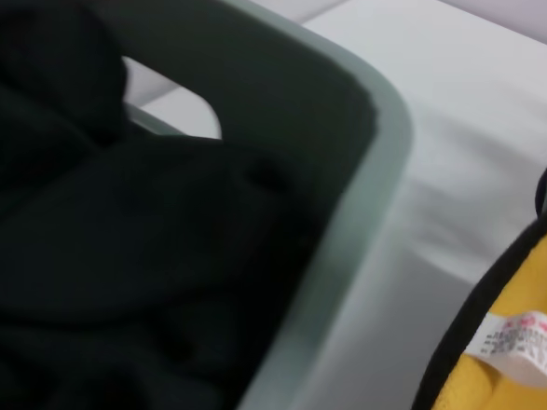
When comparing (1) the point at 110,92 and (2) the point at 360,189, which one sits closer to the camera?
(2) the point at 360,189

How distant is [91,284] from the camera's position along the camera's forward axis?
5.71 inches

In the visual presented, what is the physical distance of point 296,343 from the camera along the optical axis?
0.117 meters

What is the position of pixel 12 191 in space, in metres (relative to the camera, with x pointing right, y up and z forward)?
(-0.077, 0.004, 0.169)

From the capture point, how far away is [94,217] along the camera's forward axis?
0.164 m

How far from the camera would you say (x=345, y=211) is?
117 millimetres

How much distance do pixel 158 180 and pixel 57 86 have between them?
5.1 centimetres

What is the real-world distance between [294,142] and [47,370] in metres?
0.099

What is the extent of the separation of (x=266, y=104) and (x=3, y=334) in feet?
0.332

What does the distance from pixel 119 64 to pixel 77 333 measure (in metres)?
0.113

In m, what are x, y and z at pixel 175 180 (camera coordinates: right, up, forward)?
(-0.029, 0.007, 0.167)

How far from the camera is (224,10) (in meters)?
0.178

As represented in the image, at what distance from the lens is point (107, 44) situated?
0.683 ft

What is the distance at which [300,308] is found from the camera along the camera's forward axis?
115 mm

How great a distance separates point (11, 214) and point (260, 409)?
9.2cm

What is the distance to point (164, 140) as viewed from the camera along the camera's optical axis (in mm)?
185

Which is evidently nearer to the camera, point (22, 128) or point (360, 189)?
point (360, 189)

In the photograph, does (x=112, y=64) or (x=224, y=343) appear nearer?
(x=224, y=343)

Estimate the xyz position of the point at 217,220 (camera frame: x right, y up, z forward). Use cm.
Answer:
(-1.5, -0.4, 15.4)

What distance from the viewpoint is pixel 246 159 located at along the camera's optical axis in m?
0.172

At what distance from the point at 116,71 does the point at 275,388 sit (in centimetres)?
14.1
